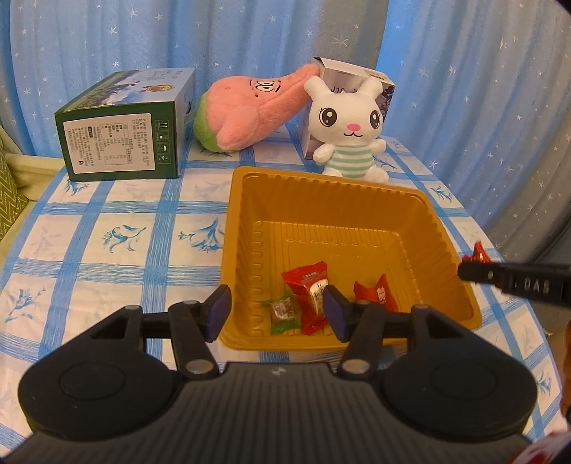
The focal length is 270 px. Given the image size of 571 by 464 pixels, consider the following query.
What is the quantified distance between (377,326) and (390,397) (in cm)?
3.5

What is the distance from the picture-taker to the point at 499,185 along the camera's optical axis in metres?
0.751

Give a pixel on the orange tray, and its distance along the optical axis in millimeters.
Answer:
[239,228], 256 millimeters

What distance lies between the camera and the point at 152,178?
0.387 meters

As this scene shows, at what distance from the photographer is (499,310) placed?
0.987 feet

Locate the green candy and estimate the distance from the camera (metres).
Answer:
[282, 311], 0.251 metres

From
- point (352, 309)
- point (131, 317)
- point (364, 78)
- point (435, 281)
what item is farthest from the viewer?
point (364, 78)

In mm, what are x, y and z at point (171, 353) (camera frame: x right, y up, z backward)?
(-101, -121, -216)

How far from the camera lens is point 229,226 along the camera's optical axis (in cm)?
25.2

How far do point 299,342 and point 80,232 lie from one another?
1.022ft

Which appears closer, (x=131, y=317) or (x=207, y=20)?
(x=131, y=317)

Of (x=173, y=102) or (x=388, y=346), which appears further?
(x=173, y=102)

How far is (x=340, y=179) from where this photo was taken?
33.3 centimetres

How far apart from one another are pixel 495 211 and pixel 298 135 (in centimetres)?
91.1

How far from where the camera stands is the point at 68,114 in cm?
27.6

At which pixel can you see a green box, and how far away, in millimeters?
(121,129), 319 millimeters

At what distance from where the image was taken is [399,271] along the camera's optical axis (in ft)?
1.088

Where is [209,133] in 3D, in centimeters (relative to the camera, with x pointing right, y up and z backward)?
(-11.7, 15.7, -42.0)

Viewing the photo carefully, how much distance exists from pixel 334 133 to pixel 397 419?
394 mm

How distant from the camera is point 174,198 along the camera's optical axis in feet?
1.193
